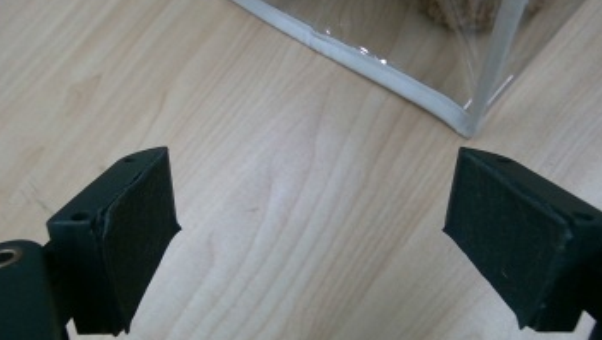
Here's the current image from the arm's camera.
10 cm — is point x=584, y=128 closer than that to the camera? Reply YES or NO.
NO
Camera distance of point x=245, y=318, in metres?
0.188 m
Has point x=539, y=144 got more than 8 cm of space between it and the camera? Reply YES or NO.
YES
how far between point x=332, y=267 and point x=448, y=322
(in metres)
0.058 m
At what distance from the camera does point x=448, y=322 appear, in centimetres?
16.8 cm
